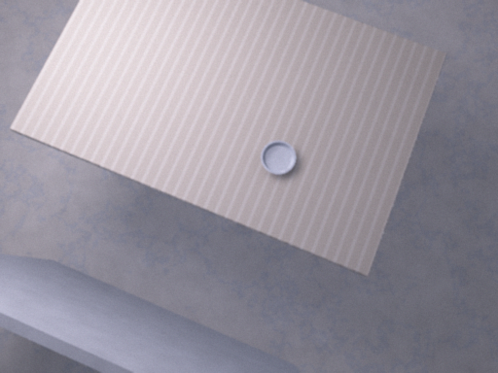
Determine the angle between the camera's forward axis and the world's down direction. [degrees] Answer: 12°.
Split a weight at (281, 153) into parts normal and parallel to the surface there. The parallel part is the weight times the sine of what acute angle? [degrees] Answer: 0°.
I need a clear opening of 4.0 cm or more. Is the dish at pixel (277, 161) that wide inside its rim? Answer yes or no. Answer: Yes.
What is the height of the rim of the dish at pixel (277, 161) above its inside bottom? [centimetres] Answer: 1.2 cm.
